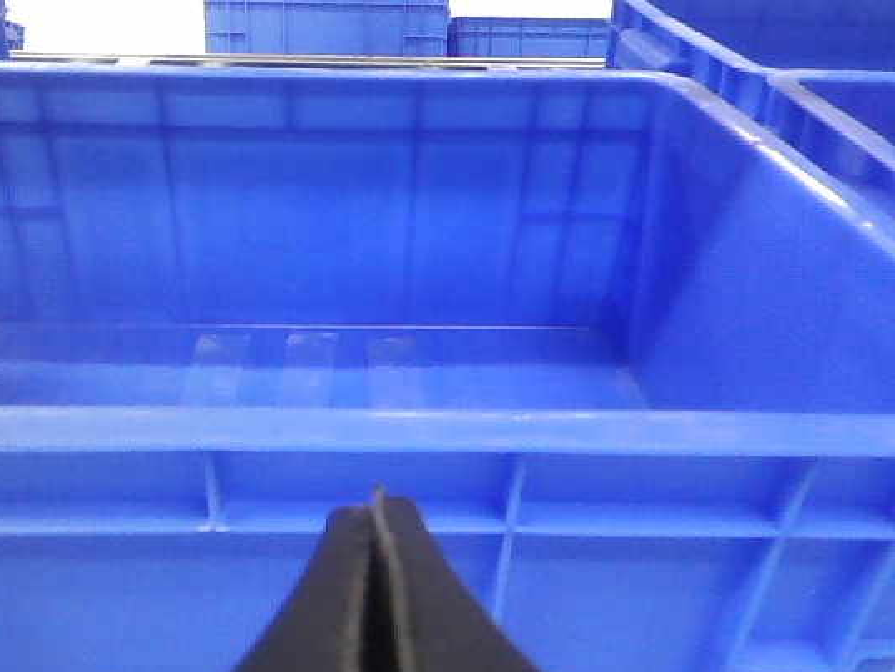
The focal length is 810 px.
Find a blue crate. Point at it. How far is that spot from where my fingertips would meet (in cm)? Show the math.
Where the fingertips would meet: pixel (374, 563), depth ≈ 11.7 cm
Blue crate: pixel (250, 17), depth ≈ 115.5 cm
Ahead = object depth - fingertip depth = 115.5 - 11.7 = 103.8 cm
Right of the fingertips ≈ -16.9 cm
Down from the fingertips ≈ -48.9 cm
Distance = √(ahead² + right² + down²) = √(103.8² + (-16.9)² + (-48.9)²) = 116.0 cm
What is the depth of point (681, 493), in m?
0.177
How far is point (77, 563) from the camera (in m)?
0.188
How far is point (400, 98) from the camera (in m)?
0.422
